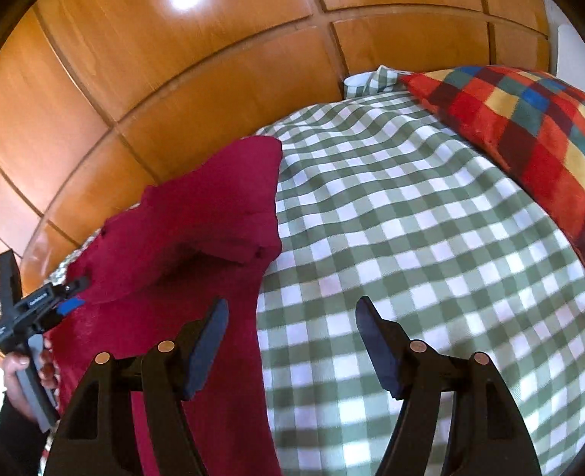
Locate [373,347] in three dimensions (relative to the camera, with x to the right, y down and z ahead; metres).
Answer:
(0.034, 0.046, 0.086)

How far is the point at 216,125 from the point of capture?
0.346 meters

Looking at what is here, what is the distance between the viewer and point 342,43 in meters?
0.267

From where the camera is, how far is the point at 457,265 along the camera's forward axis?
13.1cm

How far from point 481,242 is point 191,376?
192mm

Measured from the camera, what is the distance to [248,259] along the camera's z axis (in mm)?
183

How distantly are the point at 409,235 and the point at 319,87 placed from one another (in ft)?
0.992

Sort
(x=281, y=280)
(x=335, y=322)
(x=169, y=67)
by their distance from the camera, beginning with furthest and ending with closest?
(x=169, y=67)
(x=281, y=280)
(x=335, y=322)

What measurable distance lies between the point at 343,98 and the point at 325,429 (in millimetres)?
436

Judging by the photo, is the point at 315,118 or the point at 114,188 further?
the point at 114,188

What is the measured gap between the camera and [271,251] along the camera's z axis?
18.1 cm

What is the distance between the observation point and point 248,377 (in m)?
0.135

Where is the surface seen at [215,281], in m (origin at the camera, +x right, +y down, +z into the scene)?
(-0.064, 0.036, 0.186)

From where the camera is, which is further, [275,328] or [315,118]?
[315,118]

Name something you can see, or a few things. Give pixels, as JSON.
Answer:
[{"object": "multicoloured checked cushion", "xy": [520, 132]}]

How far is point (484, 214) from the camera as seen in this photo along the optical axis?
14.0 cm

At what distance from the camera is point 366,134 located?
23.3 centimetres

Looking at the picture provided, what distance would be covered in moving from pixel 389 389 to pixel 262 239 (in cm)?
13.7
